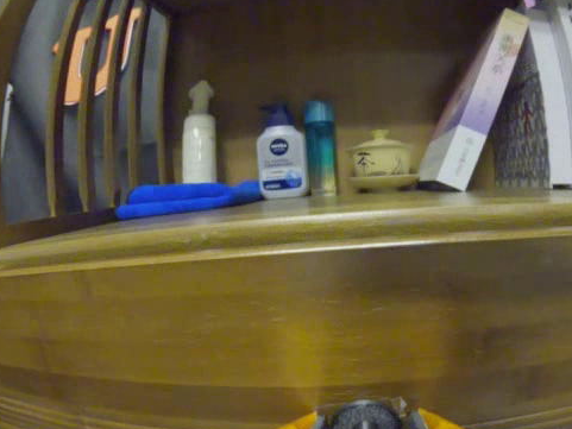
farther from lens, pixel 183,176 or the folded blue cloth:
Pixel 183,176
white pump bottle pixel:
198,138
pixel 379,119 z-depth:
49.0 cm
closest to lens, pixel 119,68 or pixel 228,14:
Pixel 119,68
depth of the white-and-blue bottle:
47.6 cm
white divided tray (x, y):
Not visible
